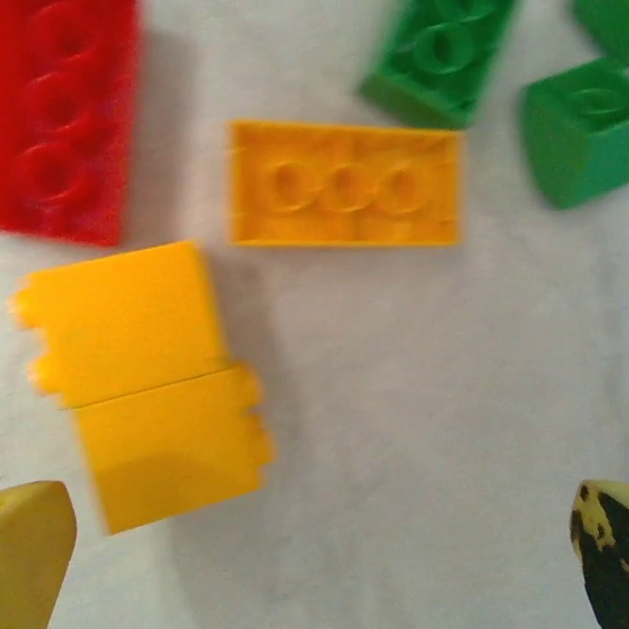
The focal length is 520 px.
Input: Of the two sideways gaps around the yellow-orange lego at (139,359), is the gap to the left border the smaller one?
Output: yes
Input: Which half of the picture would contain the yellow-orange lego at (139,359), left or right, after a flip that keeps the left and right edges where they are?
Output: left
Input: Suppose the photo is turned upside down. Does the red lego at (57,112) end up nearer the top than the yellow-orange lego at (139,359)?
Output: no
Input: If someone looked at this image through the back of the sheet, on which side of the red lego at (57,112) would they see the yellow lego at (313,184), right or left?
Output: left
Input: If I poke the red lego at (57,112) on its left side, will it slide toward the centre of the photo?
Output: yes
